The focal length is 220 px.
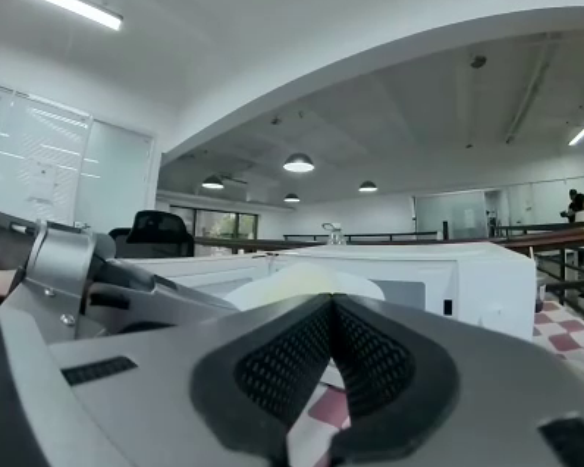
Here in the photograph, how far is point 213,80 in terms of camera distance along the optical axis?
230.4 centimetres

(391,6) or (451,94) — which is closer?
(391,6)

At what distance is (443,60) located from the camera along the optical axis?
2.032 meters

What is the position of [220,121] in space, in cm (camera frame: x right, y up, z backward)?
(-77.3, 112.1, -210.3)

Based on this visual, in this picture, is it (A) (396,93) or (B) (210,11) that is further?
(A) (396,93)

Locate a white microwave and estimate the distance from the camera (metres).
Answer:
(461, 284), 0.227 metres

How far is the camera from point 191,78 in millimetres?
2741

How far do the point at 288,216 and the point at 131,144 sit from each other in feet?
13.645

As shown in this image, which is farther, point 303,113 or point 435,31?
point 303,113

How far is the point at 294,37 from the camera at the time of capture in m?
1.453

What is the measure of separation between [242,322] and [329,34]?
74.10 inches

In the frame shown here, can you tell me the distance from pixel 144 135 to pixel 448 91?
192.95 inches

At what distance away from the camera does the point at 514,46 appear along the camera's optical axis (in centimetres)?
132.9

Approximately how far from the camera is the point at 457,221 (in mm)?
4485

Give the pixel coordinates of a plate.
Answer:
(304, 288)

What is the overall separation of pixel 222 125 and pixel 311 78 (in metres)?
1.222

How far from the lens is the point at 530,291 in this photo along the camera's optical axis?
0.562ft

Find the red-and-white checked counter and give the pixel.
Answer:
(567, 335)

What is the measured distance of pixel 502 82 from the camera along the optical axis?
203.0cm

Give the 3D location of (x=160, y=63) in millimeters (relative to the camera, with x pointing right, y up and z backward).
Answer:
(-2131, 2412, -2616)
